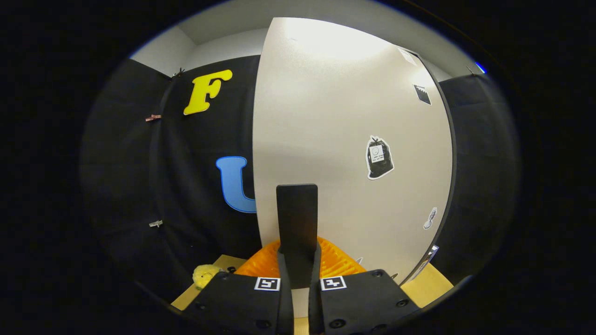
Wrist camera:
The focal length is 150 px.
From where this photo was taken, how far away is the spot at (183, 242) (m)? Tell me briefly. Answer: Roughly 0.596 m.
Depth estimate for the spot at (242, 77), please. [m] Tell me briefly. Answer: I'd say 0.583 m.
Tell me the distance from the viewpoint to the spot at (250, 245). [m] Tell me briefly. Answer: Close to 0.649 m.
Measure the straight-line distance from the spot at (239, 156) to the spot at (183, 242). [m] Tell me briefly. Answer: Approximately 0.692 m.
How far away does the spot at (239, 156) sit from the point where this was shot (m)? Tell me briefly. Answer: It's roughly 0.621 m from the lens.
How far does the spot at (238, 193) lie from the point of view of this shot (m)? Tell me briefly. Answer: 0.629 m, roughly.
The spot at (179, 212) is how far from the camera (m)? Tell me briefly. Answer: I'd estimate 0.594 m.
What's the camera's distance to the spot at (242, 250) (m)? Tell me briefly. Answer: I'd say 0.649 m.
